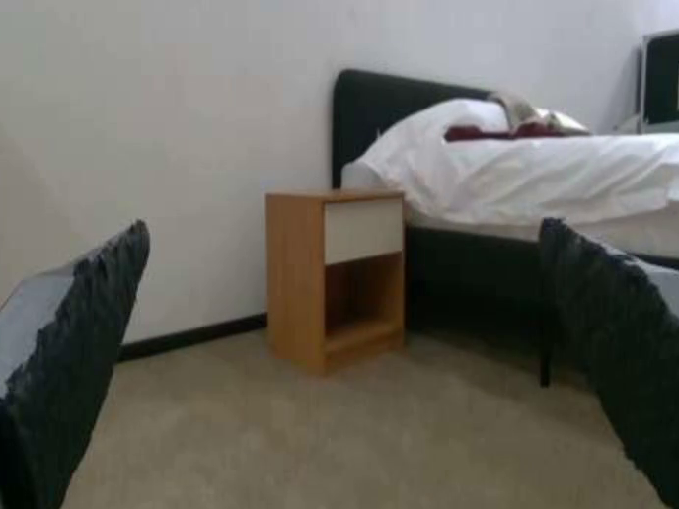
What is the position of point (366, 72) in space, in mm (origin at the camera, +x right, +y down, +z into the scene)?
(119, -612, 2158)

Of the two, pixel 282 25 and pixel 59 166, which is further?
pixel 282 25

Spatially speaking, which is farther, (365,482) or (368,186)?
(368,186)

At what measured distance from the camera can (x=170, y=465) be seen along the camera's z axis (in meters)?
1.049

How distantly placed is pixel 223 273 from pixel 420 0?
1.408m

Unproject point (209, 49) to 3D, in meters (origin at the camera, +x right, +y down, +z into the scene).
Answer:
(-0.474, -0.560, 1.715)

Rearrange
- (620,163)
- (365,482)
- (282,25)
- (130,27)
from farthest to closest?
(282,25)
(130,27)
(620,163)
(365,482)

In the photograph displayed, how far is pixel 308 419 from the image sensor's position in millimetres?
1256

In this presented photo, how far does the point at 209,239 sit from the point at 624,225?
1315 mm

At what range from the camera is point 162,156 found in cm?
163.6

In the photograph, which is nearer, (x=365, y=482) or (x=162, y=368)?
(x=365, y=482)

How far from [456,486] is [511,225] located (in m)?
0.663

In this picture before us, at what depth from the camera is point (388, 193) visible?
163.0 cm

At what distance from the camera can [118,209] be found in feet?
5.111

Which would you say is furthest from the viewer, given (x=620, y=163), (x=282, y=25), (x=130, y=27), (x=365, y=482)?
(x=282, y=25)

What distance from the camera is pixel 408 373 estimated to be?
156.2cm

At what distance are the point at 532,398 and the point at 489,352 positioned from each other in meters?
0.334

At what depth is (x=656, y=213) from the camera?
3.834 ft

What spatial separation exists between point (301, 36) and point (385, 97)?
46.7cm

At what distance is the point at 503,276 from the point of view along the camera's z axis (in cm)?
152.2

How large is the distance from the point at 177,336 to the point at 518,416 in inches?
45.24

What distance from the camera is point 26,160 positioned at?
1368 mm

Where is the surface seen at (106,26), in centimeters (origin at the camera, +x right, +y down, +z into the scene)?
(-75.1, -55.1, 148.6)
